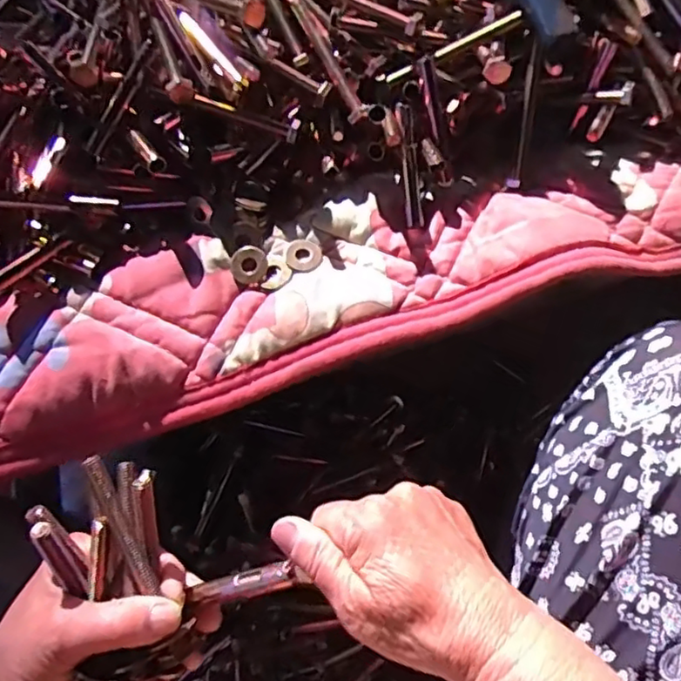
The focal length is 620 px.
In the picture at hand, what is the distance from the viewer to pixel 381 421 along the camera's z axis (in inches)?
28.64

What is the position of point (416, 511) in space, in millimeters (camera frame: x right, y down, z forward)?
(35, 78, 292)

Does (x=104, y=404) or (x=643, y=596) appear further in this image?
(x=104, y=404)

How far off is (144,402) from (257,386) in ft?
0.23

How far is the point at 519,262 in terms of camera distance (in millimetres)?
385

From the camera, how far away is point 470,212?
415 mm

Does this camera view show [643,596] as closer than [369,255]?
Yes

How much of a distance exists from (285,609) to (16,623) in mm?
323

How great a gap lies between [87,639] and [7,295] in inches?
8.50

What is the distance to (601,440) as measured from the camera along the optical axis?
32.8 centimetres

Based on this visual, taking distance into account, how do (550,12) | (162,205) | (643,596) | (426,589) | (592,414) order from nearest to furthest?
(426,589) → (643,596) → (592,414) → (550,12) → (162,205)

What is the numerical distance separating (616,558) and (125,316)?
1.009 feet

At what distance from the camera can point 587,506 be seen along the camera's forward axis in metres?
0.33

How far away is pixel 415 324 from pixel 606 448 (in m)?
0.13

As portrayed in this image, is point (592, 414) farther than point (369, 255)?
No

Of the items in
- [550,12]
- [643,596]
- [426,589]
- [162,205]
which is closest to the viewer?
[426,589]

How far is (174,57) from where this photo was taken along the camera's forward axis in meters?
0.41

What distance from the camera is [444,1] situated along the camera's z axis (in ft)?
1.40

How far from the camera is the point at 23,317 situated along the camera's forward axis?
1.313 feet

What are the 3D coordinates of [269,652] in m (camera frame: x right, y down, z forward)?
(-0.063, 0.279, 0.587)

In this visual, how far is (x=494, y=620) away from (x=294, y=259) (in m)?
0.24

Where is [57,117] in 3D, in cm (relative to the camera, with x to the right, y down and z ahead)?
(-18.9, -15.0, 40.9)

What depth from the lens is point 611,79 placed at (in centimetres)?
43.3
